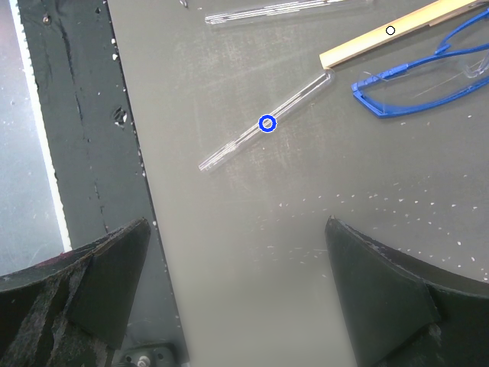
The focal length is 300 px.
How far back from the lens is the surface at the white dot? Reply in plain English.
Along the camera's viewing axis, the surface at the white dot is 23.9 cm out.

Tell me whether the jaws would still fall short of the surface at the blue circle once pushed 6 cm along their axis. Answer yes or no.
yes

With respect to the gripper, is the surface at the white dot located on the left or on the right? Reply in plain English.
To line up with the surface at the white dot, the gripper must shift right.

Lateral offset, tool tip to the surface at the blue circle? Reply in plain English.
The lateral shift required before the jaws line up with the surface at the blue circle is 2.6 cm to the right.

